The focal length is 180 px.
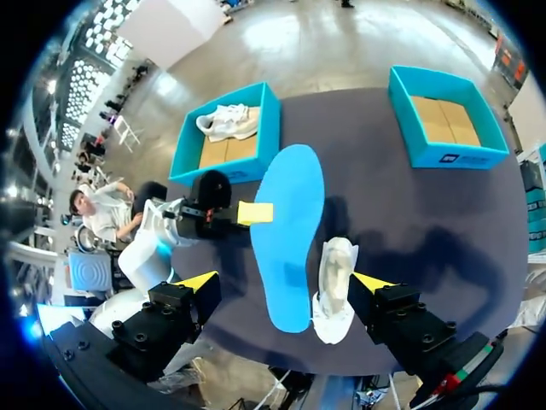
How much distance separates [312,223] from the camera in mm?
190

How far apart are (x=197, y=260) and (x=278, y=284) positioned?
528mm

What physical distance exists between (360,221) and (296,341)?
40.3 cm

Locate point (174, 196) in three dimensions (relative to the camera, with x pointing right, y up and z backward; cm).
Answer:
(-51.0, 6.1, -71.5)

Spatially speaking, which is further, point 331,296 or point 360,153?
point 360,153

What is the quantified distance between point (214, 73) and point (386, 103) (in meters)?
2.984

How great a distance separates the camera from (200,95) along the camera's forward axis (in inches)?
85.08

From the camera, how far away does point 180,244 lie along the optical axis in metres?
0.288

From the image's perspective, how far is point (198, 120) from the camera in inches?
22.09

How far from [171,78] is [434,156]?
206.97 inches

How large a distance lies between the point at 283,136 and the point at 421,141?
1.395ft

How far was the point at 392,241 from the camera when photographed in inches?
16.01

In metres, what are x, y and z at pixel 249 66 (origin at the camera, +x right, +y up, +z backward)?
(-0.505, 2.042, -1.912)

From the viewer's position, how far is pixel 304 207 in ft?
0.644

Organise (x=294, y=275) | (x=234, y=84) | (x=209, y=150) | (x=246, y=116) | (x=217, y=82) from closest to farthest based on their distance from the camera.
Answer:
(x=294, y=275) < (x=246, y=116) < (x=209, y=150) < (x=234, y=84) < (x=217, y=82)

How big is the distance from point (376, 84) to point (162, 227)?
6.444 ft

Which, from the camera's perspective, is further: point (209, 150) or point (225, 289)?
point (209, 150)

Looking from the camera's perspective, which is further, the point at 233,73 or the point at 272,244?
the point at 233,73

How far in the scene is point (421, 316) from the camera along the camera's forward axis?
49 mm

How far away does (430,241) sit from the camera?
0.366 m

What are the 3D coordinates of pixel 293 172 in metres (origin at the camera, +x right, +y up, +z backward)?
(0.010, 0.045, -0.212)

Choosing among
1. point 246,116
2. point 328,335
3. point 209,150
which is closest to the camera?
point 328,335

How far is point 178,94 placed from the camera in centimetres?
248.7
